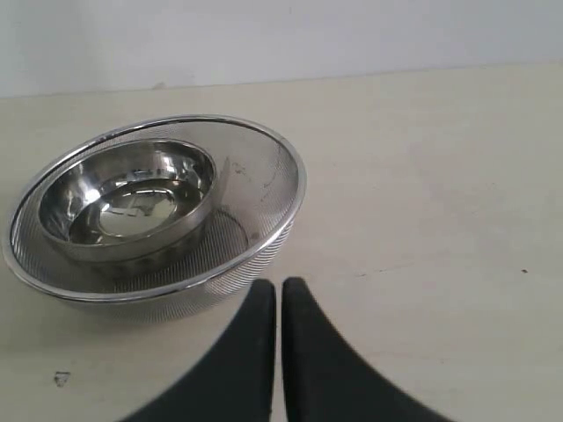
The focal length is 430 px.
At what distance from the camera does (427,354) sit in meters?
0.28

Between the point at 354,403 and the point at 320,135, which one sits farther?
the point at 320,135

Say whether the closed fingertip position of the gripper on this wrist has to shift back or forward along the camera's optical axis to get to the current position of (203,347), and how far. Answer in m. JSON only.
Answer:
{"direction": "forward", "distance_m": 0.182}

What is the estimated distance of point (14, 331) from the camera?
1.068 ft

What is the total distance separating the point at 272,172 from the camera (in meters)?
0.38

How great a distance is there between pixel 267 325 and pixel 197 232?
0.24 metres

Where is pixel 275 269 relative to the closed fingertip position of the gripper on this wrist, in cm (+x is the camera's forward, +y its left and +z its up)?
(23.3, 0.3, -3.1)

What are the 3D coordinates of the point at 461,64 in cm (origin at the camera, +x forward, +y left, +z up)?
(64.4, -26.7, 18.9)

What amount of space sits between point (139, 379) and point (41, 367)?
7.2cm

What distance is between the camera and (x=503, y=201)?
399 millimetres

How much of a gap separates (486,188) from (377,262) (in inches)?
5.81

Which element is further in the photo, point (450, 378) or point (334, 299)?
point (334, 299)

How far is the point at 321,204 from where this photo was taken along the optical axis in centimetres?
41.8

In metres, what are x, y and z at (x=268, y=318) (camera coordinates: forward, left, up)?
(0.093, 0.002, -0.027)

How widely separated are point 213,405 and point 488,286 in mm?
312

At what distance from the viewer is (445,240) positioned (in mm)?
366

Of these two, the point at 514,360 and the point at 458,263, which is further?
the point at 458,263

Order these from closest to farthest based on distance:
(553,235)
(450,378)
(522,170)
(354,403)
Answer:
(354,403) < (450,378) < (553,235) < (522,170)

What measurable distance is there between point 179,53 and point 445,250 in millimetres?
478

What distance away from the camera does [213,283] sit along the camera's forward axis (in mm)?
256

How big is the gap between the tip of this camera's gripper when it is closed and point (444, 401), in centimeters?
19.4

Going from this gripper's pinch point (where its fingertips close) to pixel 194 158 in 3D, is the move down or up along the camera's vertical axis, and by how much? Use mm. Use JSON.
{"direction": "up", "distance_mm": 62}

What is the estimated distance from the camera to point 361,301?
0.32 m

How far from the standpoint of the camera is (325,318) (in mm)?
92

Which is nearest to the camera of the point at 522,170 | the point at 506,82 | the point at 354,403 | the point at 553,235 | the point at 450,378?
the point at 354,403

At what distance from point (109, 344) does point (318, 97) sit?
0.42m

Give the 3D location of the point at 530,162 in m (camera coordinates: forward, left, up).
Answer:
(0.446, -0.256, 0.031)
